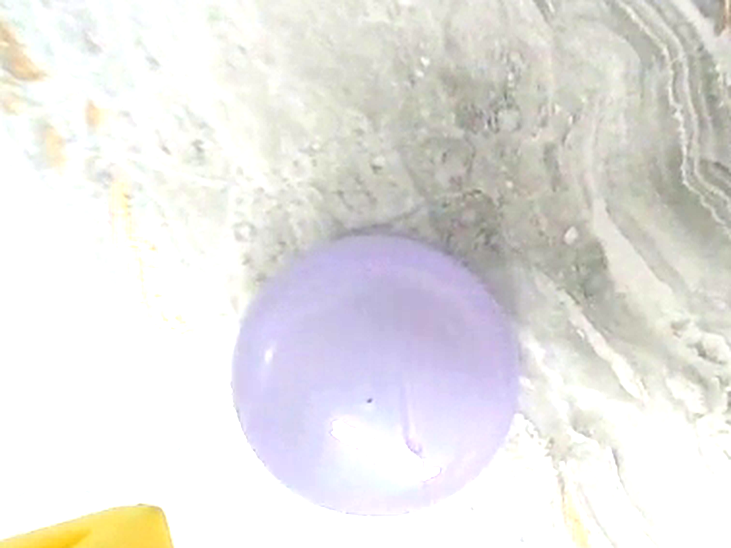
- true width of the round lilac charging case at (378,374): 5.0 cm
